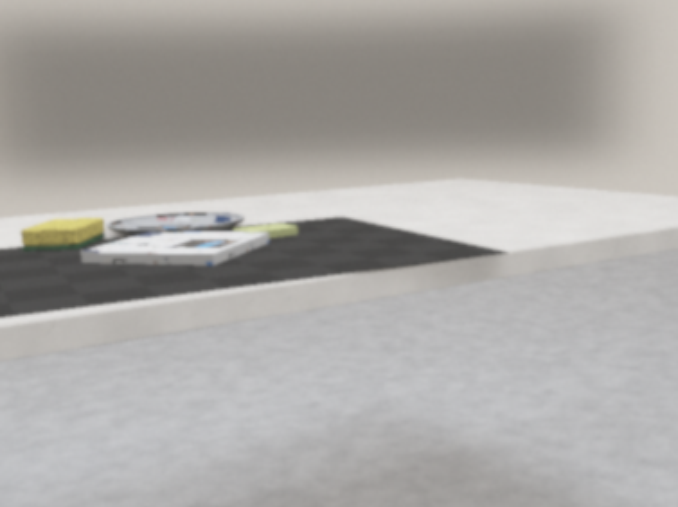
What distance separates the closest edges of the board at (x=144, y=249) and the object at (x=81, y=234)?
around 57 millimeters
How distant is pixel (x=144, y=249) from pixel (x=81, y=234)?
around 140 millimeters
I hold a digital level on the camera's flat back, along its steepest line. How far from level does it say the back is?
around 81°
